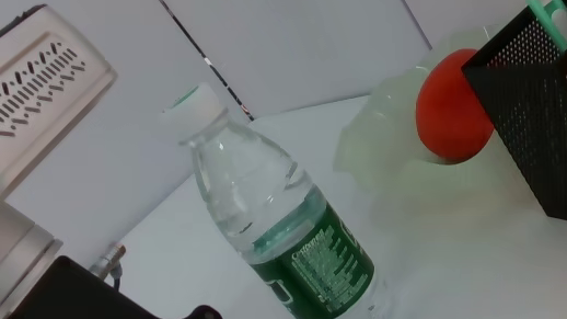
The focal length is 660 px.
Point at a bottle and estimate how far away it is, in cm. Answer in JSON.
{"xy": [268, 209], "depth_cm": 36.2}
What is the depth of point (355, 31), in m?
0.720
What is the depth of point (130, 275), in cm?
74.6
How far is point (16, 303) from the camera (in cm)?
26.4
